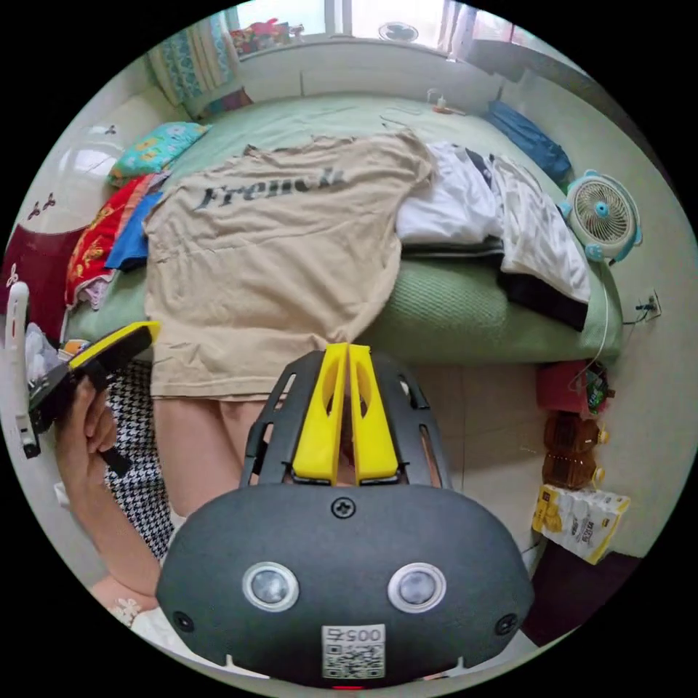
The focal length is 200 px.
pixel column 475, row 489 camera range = 26 inches
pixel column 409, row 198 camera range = 11 inches
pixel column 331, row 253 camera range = 12 inches
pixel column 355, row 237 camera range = 12 inches
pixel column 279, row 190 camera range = 13 inches
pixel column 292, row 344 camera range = 11 inches
